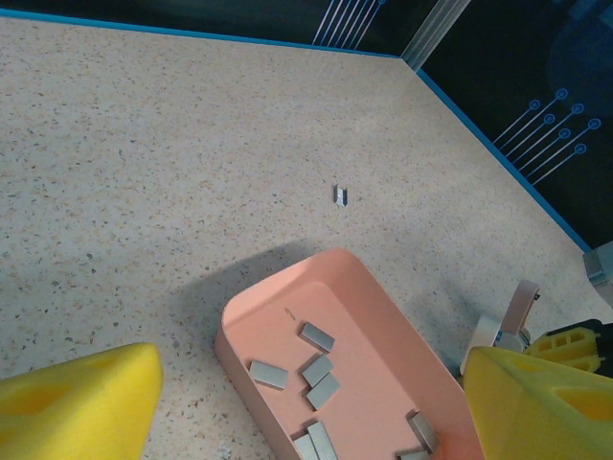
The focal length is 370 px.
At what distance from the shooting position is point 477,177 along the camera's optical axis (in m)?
0.592

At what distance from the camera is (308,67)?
556 millimetres

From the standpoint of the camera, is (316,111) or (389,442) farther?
(316,111)

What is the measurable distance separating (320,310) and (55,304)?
0.605 ft

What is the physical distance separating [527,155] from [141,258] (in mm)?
706

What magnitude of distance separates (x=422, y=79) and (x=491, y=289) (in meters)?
0.523

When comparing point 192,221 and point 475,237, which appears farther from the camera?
point 475,237

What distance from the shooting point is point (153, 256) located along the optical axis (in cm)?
27.1

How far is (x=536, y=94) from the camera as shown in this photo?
2.178 feet

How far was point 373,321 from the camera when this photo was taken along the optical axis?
11.95 inches

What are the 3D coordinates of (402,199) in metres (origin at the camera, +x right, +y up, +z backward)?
(0.119, 0.037, -0.460)

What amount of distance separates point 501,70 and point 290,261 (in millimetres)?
625

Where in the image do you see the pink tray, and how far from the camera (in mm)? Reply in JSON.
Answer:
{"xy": [288, 298], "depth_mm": 299}

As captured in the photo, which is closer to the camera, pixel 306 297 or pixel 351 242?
pixel 306 297

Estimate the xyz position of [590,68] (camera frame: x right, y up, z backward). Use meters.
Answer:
(0.463, 0.262, -0.601)

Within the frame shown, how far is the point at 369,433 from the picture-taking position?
0.263 meters

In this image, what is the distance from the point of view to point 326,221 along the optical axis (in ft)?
1.227

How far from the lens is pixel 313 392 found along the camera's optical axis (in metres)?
0.257

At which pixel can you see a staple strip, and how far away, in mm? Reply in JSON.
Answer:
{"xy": [340, 196], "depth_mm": 404}
